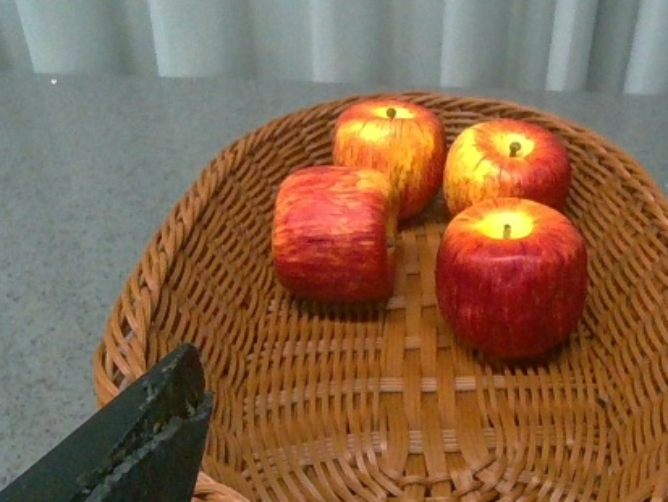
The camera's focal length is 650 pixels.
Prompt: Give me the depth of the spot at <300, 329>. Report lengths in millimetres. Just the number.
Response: 321

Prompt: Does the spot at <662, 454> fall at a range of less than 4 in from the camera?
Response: no

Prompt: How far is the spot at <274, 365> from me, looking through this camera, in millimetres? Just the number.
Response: 300

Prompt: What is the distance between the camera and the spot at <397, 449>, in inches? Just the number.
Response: 10.2

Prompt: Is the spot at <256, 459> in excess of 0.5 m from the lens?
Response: no

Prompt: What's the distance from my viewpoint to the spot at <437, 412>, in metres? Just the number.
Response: 0.273

